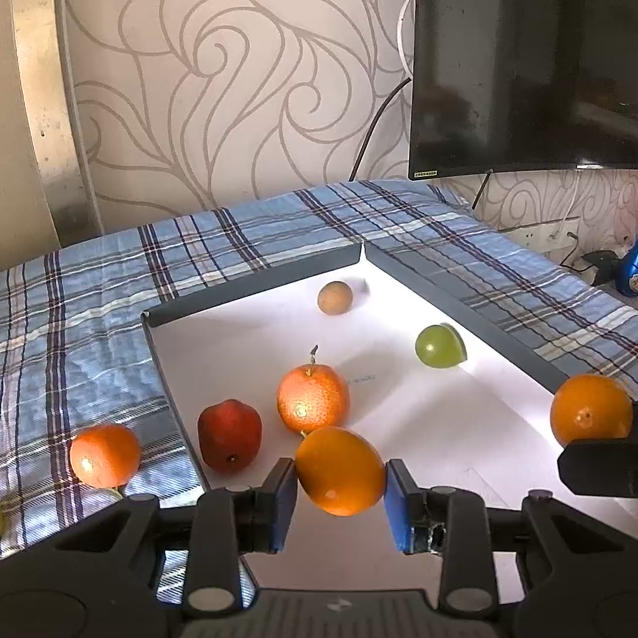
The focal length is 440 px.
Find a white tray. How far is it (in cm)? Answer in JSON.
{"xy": [249, 340], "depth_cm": 29.3}
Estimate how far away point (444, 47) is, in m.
0.490
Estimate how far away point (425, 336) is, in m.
0.262
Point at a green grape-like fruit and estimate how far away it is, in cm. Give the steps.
Pixel: (439, 346)
Endpoints: (435, 324), (444, 369)
Span in the image = sqrt((444 - 435)^2 + (369 - 324)^2) = 46 px
Actual span: about 2.8 cm
Distance from the camera = focal length * actual span / span in the image = 440 * 2.8 / 46 = 26.8 cm
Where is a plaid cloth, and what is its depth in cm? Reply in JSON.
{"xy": [50, 328], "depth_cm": 32.0}
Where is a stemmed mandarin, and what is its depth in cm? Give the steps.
Pixel: (314, 398)
Endpoints: (283, 422), (342, 377)
Span in the image = sqrt((342 - 283)^2 + (422 - 377)^2) = 74 px
Actual span: about 3.8 cm
Distance from the camera = focal length * actual span / span in the image = 440 * 3.8 / 74 = 22.6 cm
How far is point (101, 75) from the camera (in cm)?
39.4
